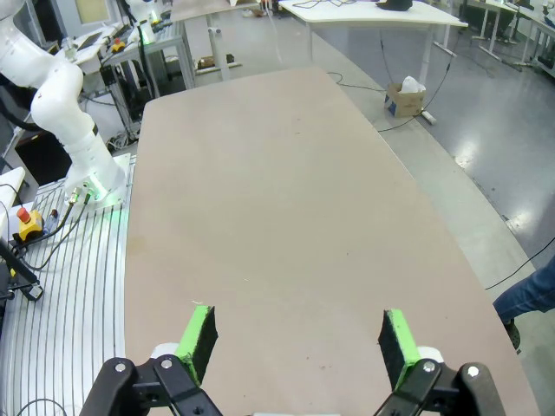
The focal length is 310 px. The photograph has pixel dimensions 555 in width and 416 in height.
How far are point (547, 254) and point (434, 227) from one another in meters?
1.669

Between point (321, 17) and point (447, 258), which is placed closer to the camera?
point (447, 258)

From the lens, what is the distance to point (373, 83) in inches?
106.91

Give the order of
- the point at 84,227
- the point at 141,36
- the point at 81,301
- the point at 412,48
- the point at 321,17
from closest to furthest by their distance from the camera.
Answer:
the point at 81,301, the point at 84,227, the point at 321,17, the point at 141,36, the point at 412,48

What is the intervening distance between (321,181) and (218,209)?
21.4 centimetres

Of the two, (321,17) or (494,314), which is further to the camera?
(321,17)

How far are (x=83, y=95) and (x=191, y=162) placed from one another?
6.923 feet

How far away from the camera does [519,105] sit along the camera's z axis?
2.464m

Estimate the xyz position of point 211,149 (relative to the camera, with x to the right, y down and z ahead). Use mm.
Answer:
(-162, -168, 725)

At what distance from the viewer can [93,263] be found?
709 millimetres

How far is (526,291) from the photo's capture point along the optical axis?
0.870m

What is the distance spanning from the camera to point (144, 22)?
1.807 m

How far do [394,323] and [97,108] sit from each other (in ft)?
8.707

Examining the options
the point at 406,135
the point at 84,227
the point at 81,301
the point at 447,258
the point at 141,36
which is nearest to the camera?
the point at 447,258

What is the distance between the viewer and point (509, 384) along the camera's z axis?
1.108ft

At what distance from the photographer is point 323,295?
47.4cm

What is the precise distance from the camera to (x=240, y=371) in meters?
0.408

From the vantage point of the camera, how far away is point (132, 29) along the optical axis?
2.161 meters

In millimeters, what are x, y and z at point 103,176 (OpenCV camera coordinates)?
(-511, -126, 806)

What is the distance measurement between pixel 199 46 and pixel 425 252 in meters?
3.993

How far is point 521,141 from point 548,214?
0.837 metres

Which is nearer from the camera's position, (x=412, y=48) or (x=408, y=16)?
(x=408, y=16)

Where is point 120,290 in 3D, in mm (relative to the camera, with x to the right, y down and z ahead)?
(-374, 169, 657)
